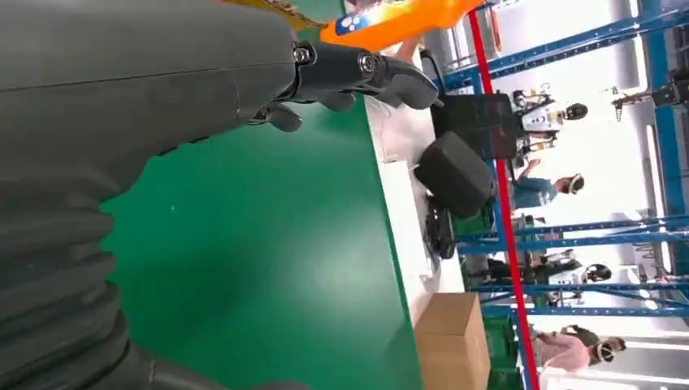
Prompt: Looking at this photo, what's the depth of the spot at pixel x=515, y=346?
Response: 2.51 m

